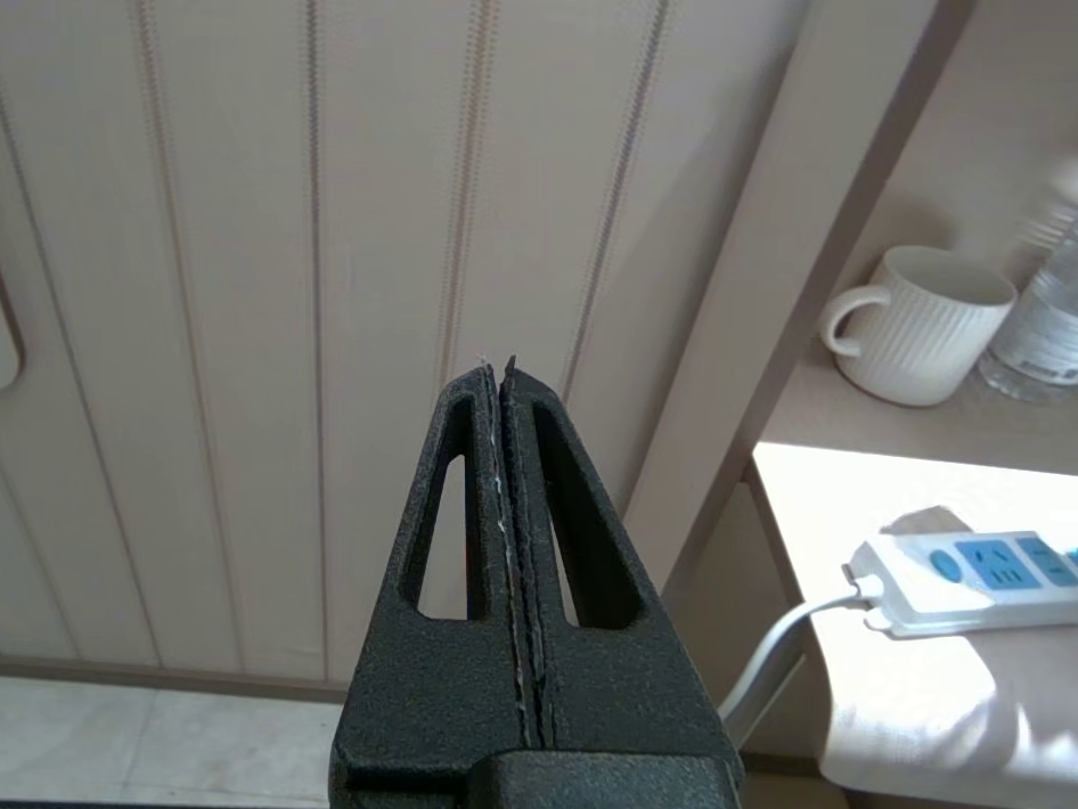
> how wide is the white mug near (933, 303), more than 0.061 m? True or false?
True
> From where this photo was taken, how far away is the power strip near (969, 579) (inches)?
15.7 in
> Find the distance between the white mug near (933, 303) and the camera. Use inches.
19.8 in
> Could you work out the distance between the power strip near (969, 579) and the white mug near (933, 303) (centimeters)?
20.3 cm
